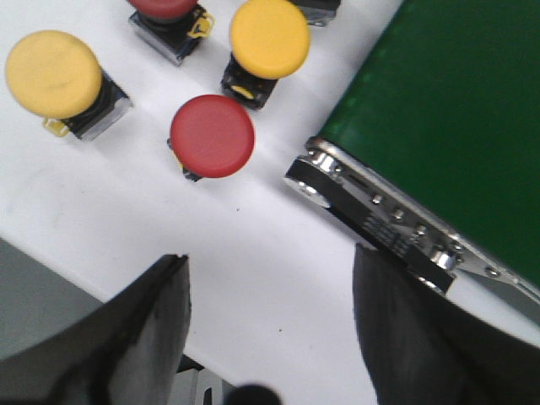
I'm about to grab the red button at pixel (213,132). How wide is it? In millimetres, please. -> 37 millimetres
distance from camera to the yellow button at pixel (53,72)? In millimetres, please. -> 177 millimetres
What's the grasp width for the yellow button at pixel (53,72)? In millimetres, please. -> 37 millimetres
